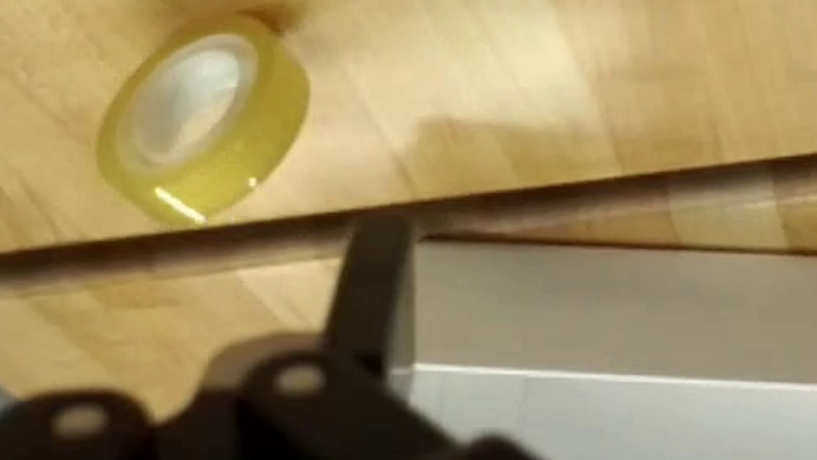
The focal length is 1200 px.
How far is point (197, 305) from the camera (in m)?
0.37
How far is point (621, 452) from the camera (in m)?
0.31
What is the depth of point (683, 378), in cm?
29.5
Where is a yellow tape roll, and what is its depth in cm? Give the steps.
Location: (205, 115)
Endpoints: (127, 196), (280, 44)
Apparent span = √((280 − 127)² + (196 − 44)²) = 216 px
Actual span ≈ 4.4 cm
Distance = focal length × actual span / apparent span = 1200 × 4.4 / 216 = 24.4 cm
